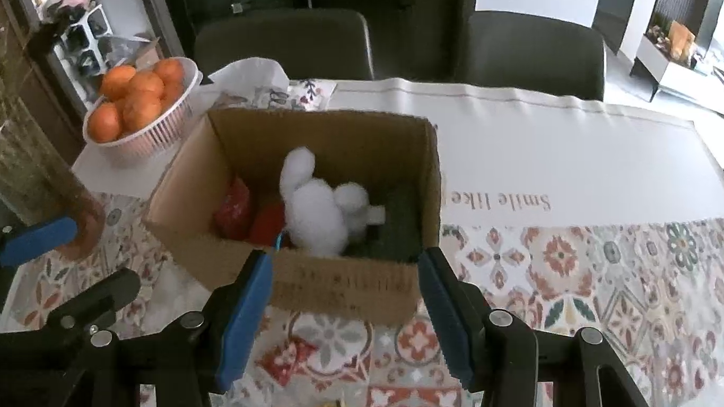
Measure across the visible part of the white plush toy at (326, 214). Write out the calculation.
Physical span ≈ 10.2 cm
Edges: (279, 181), (362, 239)
Span in pixels = √((362 − 279)² + (239 − 181)²) = 101 px
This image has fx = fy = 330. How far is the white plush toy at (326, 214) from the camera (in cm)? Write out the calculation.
Depth = focal length × physical span / span in pixels = 330 × 10.2 / 101 = 33.3 cm
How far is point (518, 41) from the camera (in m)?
0.55
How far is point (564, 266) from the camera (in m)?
0.32
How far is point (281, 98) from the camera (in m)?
0.47
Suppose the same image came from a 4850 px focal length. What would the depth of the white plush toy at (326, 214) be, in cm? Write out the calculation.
Depth = focal length × physical span / span in pixels = 4850 × 10.2 / 101 = 489.8 cm
